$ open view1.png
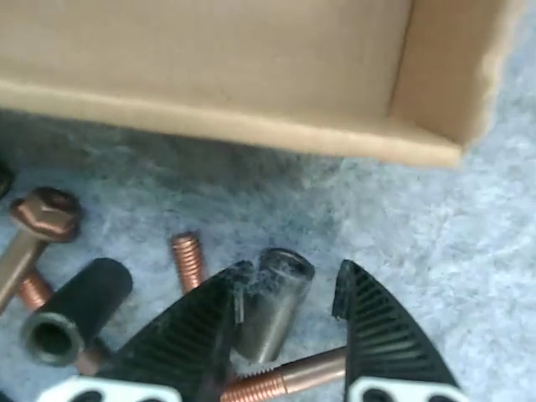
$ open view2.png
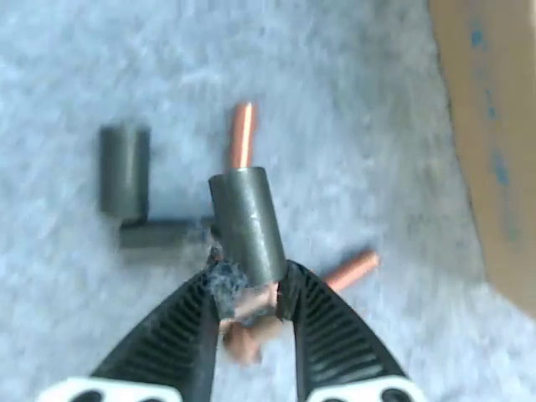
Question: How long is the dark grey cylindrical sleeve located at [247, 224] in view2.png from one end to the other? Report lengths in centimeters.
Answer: It comes to about 3.1 centimeters.

